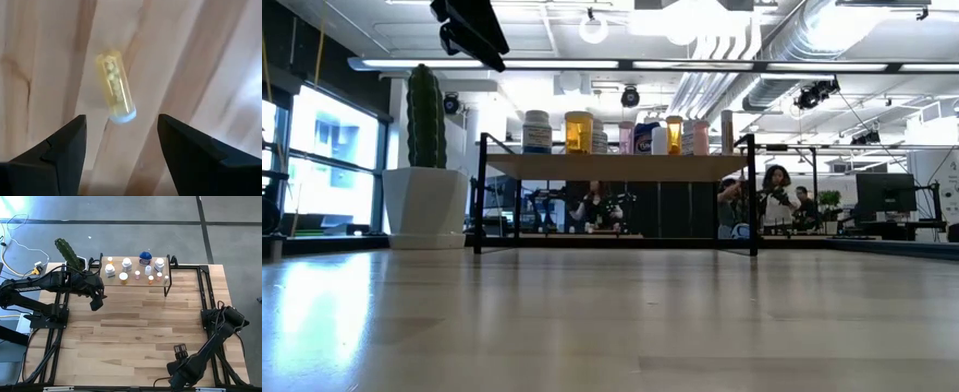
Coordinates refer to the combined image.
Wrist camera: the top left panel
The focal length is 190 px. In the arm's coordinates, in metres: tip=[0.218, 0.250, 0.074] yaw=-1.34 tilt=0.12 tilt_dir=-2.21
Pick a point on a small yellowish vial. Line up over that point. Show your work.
Small yellowish vial: pixel (115, 87)
Where the gripper would land: (112, 72)
Offset right in the image ≈ 0.003 m
Offset up in the image ≈ -0.016 m
Image right, in the arm's axes = (cos(yaw), sin(yaw)) = (cos(-1.34), sin(-1.34)) = (0.229, -0.973)
Image up, in the arm's axes = (-sin(yaw), cos(yaw)) = (0.973, 0.229)
Move = offset right × image right + offset up × image up = 0.003 × (0.229, -0.973) + (-0.016) × (0.973, 0.229) = (-0.015, -0.007) m
New position = tip + move = (0.218, 0.250) + (-0.015, -0.007) = (0.203, 0.243) m
Length of the move = √((-0.015)² + (-0.007)²) = 0.017 m
Already lined up (within 0.02 m)? 0.017 < 0.02, so yes
